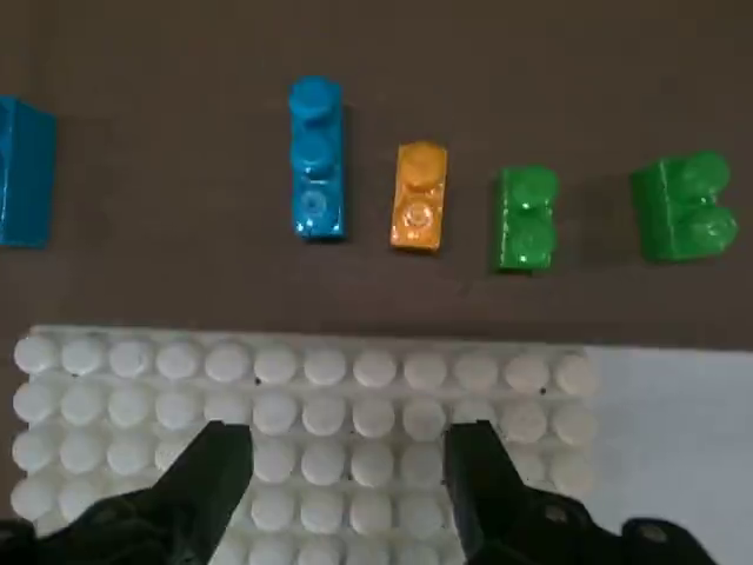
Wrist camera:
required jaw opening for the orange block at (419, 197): 3.0 centimetres.
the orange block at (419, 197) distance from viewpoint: 27.2 centimetres.
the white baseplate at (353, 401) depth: 28.8 centimetres.
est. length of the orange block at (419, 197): 6.4 centimetres.
